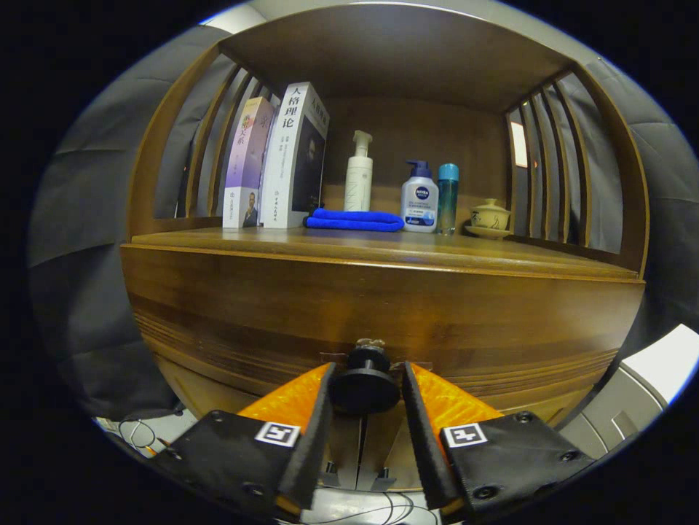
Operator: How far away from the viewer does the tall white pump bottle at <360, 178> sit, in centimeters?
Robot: 36.2 cm.
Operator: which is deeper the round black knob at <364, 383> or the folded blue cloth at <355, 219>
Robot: The folded blue cloth.
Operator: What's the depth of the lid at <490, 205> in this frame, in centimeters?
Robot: 36.2 cm.
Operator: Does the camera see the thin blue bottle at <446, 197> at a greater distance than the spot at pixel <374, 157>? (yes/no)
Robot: No.
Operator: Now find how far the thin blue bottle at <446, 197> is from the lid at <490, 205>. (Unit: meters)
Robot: 0.090 m.
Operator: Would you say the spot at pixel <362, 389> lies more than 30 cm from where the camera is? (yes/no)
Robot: No.
